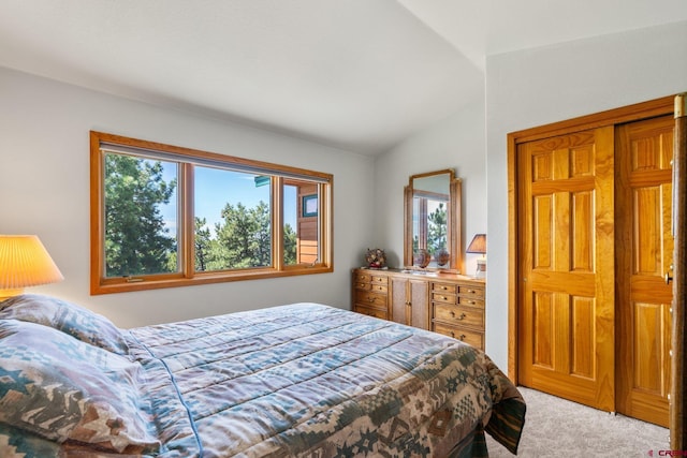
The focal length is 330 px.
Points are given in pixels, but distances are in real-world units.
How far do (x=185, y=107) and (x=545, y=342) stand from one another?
365cm

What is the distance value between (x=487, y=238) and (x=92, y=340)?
276 centimetres

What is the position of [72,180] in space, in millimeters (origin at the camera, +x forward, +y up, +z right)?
(2549, 369, -2070)

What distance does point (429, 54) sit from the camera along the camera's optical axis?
9.50ft

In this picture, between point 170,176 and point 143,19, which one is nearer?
point 143,19

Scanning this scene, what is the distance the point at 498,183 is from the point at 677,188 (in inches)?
90.6

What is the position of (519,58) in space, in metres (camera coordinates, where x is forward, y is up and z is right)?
(2.71, 1.38, 1.42)

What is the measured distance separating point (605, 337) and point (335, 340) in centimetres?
192

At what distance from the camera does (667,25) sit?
207 centimetres

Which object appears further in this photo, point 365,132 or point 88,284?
point 365,132

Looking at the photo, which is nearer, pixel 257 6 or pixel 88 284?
pixel 257 6

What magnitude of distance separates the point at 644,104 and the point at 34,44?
12.9 feet

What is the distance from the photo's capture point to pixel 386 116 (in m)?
3.85

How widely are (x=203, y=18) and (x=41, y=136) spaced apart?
1.48 meters

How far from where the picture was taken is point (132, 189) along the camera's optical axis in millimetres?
2941

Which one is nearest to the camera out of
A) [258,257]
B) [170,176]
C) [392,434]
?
[392,434]

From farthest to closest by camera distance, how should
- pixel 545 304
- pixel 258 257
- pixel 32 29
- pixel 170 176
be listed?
pixel 258 257, pixel 170 176, pixel 545 304, pixel 32 29

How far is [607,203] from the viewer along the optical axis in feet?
7.49

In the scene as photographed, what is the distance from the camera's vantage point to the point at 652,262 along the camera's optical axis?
214 centimetres

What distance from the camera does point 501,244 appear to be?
9.15ft

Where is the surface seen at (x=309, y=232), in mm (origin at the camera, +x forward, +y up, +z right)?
(4297, -41, -435)

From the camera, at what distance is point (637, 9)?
204 centimetres

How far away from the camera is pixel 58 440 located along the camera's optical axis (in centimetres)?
73
